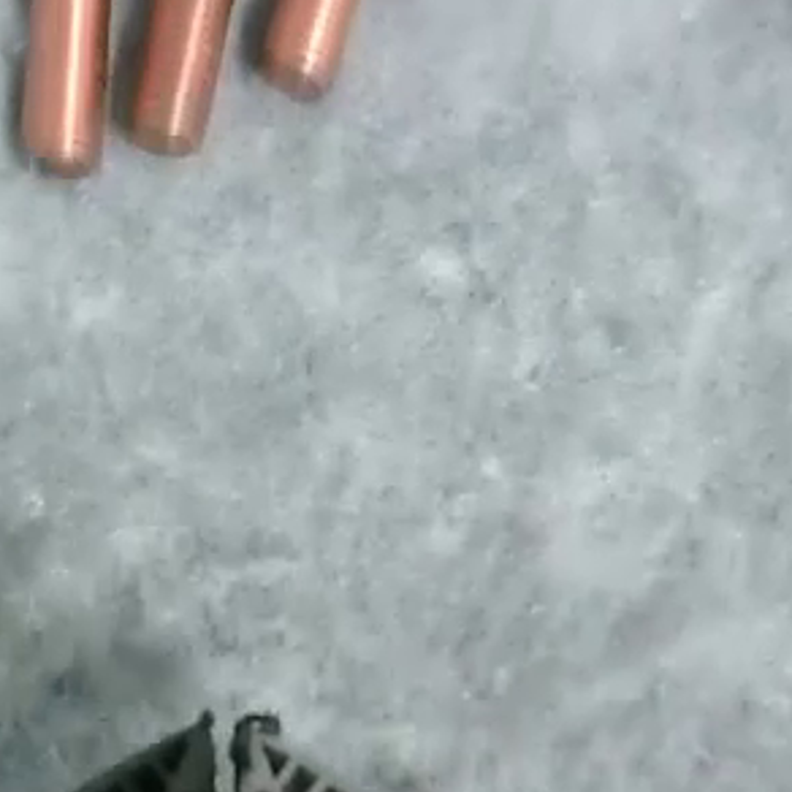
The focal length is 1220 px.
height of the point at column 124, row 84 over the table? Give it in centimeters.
0.0 cm
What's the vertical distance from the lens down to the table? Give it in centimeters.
13.7 cm
